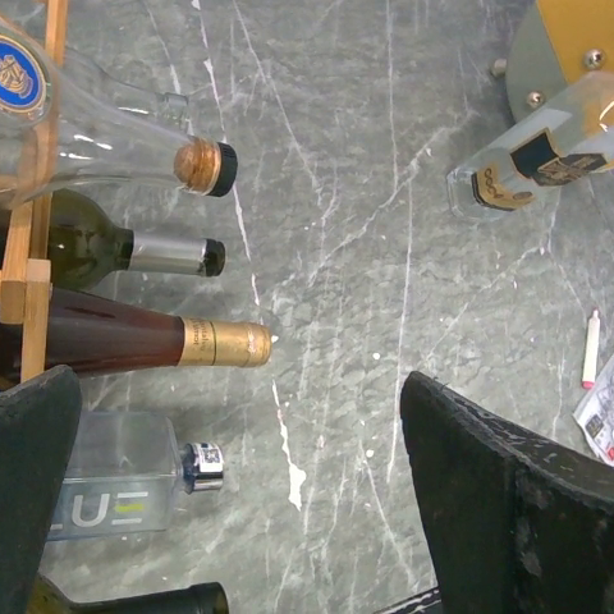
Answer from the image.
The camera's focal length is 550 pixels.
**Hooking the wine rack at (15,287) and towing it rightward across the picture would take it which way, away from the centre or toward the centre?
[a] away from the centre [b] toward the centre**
[b]

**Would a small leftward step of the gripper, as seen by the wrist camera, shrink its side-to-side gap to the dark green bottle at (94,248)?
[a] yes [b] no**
[a]

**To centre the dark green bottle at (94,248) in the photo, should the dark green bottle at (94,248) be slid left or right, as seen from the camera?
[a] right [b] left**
[a]

